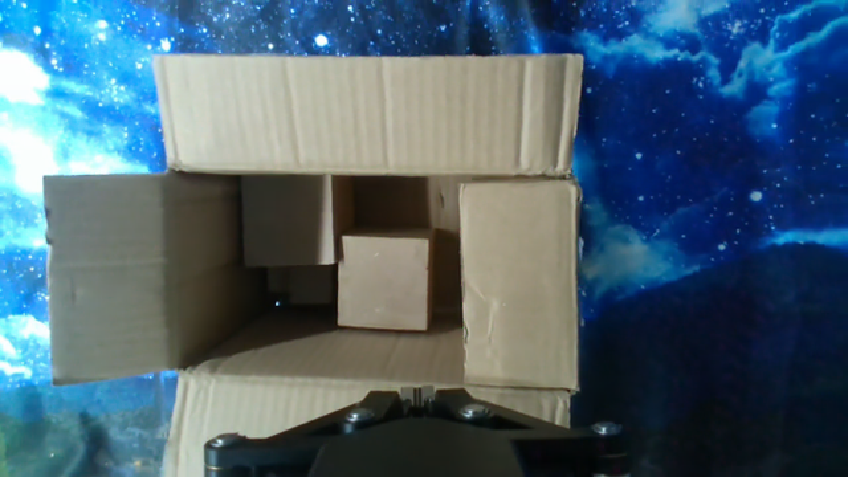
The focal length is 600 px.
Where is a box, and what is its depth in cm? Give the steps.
Pixel: (387, 263)
Edge pixels: (384, 329), (386, 233)
Size in the image = sqrt((386 - 384)^2 + (329 - 233)^2) = 96 px
Actual size ≈ 6.2 cm
Distance from the camera = focal length * actual size / size in the image = 600 * 6.2 / 96 = 38.8 cm
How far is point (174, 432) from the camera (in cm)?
31.0
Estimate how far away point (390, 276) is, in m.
0.38
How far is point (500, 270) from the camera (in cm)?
29.4
